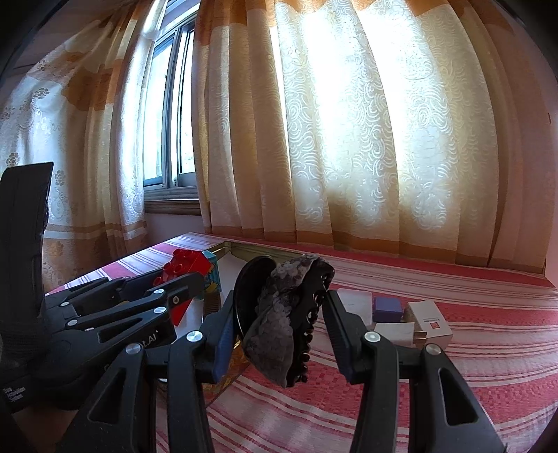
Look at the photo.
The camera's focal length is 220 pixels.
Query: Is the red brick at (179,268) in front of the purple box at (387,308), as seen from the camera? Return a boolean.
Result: true
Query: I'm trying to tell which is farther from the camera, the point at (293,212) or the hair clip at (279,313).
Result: point at (293,212)
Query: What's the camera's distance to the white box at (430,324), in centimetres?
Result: 19.1
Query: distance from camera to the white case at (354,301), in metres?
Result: 0.259
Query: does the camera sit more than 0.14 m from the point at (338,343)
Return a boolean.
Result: false
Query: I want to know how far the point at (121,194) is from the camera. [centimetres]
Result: 71.3
